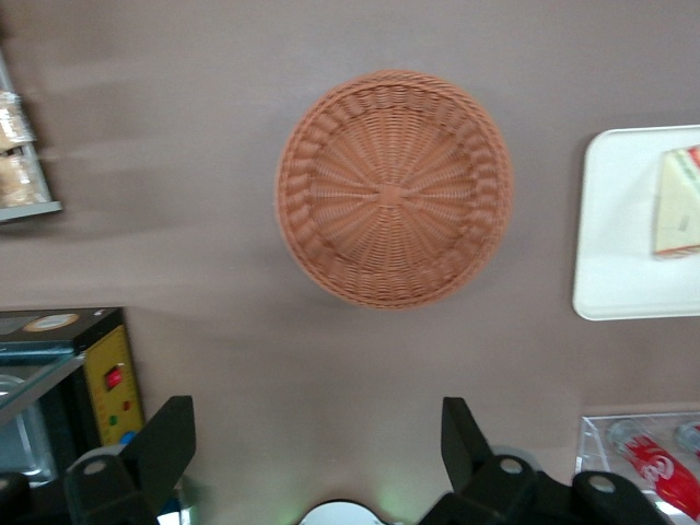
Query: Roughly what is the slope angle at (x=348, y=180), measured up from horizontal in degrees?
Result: 2°.
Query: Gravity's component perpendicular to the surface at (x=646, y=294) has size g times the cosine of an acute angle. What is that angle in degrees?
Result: 1°.
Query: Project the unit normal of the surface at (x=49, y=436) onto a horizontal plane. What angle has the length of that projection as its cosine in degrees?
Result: 71°.
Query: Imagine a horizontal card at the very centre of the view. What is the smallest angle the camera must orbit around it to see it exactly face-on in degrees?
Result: 14°.
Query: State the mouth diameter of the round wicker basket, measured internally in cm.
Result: 27.6 centimeters.
